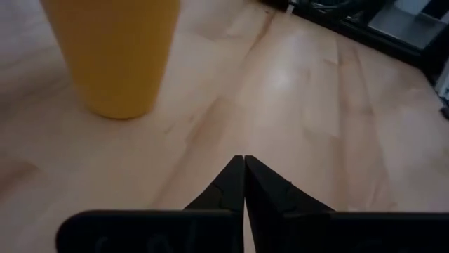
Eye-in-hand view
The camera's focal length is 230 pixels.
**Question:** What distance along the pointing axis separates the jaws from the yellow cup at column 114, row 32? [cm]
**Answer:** 3.5

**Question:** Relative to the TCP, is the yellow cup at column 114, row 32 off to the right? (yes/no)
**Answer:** no

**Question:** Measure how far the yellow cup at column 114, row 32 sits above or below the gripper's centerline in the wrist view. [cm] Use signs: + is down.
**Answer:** -6.2

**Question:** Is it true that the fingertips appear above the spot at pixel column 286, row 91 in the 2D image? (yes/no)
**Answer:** no

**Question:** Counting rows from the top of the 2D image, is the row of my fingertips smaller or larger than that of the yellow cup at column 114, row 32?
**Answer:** larger

